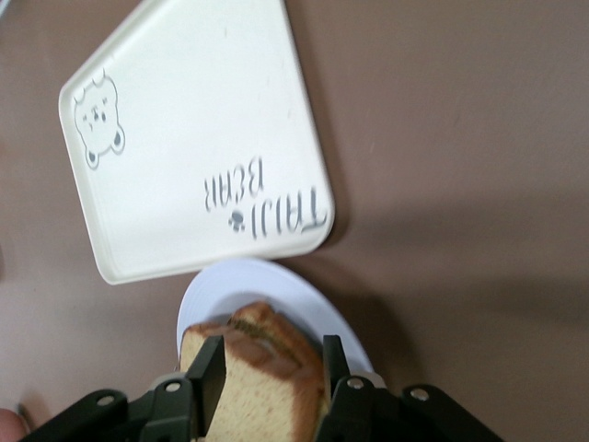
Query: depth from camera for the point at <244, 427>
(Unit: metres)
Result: Seen from the camera, the point at <244, 427> lies at a depth of 0.259 m.
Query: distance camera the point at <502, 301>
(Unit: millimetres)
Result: Measured from the camera, the point at <502, 301> is 214 mm away.
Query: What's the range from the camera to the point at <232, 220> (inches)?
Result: From the viewpoint of this photo, the point at <232, 220> is 13.1 in away.
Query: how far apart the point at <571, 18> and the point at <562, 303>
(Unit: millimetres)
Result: The point at <571, 18> and the point at <562, 303> sit about 148 mm from each other.
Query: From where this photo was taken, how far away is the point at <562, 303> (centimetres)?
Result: The depth of the point at <562, 303> is 19.6 cm.
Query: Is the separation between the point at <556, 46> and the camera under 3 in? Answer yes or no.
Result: No.
